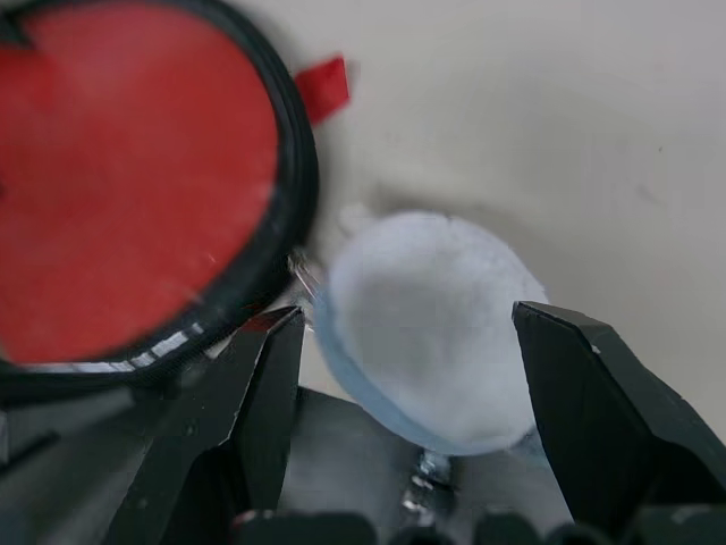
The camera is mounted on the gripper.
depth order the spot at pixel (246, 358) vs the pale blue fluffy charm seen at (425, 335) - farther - The pale blue fluffy charm seen at (425, 335)
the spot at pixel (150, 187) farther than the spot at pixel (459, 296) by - 51 millimetres
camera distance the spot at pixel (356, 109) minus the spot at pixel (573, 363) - 128 millimetres
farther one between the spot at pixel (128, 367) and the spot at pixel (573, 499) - The spot at pixel (128, 367)
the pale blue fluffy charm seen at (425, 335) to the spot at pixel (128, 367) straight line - 122 millimetres
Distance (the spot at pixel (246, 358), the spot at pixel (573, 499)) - 61 millimetres
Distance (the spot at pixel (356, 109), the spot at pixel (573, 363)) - 161 millimetres
